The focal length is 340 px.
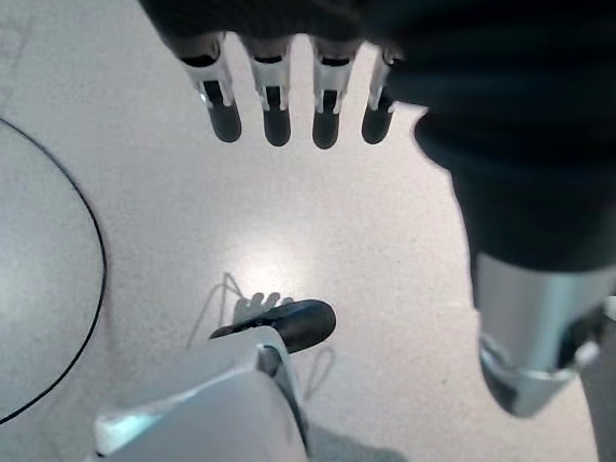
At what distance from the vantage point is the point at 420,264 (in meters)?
0.525

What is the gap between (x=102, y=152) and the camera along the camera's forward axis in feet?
1.705

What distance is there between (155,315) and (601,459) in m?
0.667

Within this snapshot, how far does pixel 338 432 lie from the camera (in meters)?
0.441

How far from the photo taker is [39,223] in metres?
0.473

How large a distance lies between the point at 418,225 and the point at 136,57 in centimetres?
54.1

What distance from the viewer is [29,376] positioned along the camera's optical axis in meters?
0.423

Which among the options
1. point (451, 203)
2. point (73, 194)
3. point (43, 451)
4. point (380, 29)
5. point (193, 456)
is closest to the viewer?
point (380, 29)

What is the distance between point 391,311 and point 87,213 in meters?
0.460

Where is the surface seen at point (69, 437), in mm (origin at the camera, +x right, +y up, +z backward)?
(-295, -256, -411)

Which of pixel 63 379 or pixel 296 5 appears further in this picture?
pixel 63 379

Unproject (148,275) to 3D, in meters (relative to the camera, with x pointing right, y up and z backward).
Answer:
(-0.225, -0.063, -0.478)

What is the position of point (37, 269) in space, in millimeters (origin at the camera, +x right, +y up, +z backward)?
(-363, -53, -457)

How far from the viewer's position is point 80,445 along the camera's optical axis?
0.410 metres

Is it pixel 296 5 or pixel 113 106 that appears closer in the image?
pixel 296 5

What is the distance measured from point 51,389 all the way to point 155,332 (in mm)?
136

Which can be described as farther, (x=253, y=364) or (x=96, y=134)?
(x=96, y=134)

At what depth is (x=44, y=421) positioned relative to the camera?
0.413 m

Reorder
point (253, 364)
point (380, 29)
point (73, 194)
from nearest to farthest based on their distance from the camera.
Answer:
point (380, 29) < point (253, 364) < point (73, 194)

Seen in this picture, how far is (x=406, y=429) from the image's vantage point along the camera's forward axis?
0.450m

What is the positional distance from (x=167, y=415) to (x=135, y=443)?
2.2cm

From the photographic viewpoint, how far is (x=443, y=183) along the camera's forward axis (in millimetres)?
573

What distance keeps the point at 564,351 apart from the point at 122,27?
0.740m
